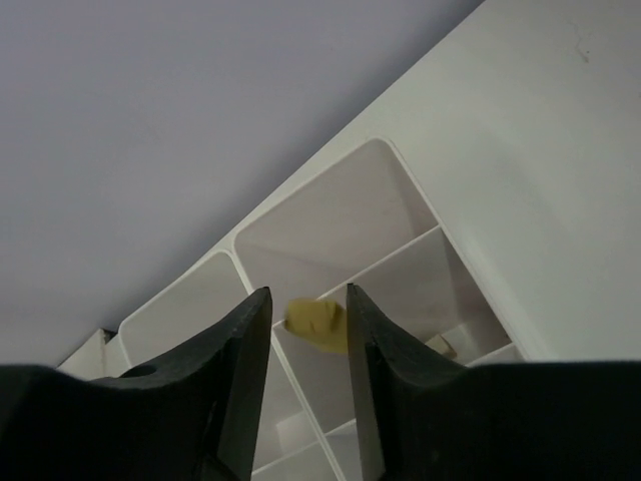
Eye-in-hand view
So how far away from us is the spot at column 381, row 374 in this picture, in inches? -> 2.8 in
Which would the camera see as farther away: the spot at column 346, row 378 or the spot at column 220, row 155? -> the spot at column 220, row 155
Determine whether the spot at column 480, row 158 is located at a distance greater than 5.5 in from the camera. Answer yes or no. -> yes
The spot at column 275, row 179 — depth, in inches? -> 17.5 in
